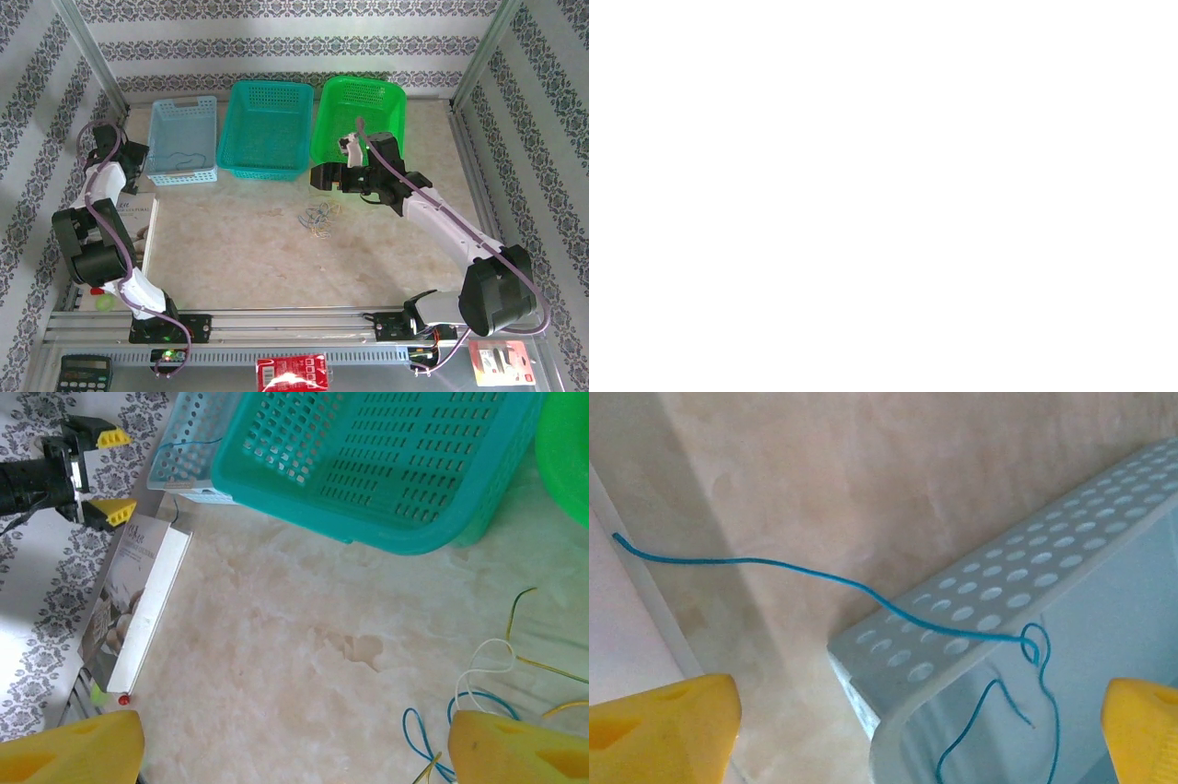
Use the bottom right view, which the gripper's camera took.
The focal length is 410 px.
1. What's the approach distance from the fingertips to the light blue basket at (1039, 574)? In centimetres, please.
About 7 centimetres.
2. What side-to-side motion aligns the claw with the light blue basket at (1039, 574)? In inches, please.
Right: 2 inches.
